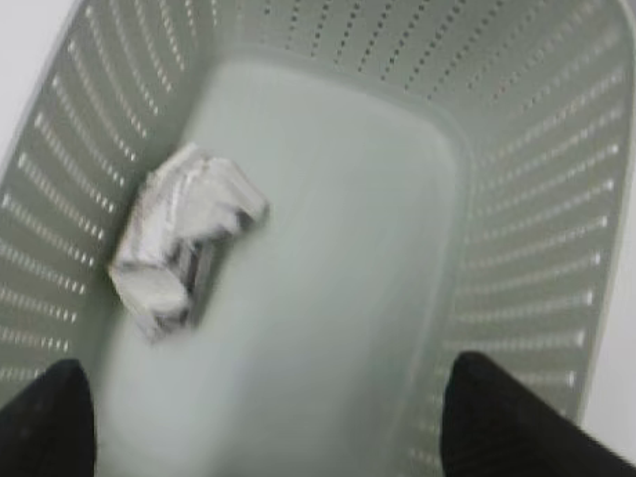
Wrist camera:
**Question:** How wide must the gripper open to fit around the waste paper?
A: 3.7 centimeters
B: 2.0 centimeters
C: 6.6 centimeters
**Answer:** A: 3.7 centimeters

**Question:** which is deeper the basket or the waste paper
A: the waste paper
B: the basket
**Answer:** A: the waste paper

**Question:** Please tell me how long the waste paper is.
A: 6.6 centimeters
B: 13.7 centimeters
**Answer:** A: 6.6 centimeters

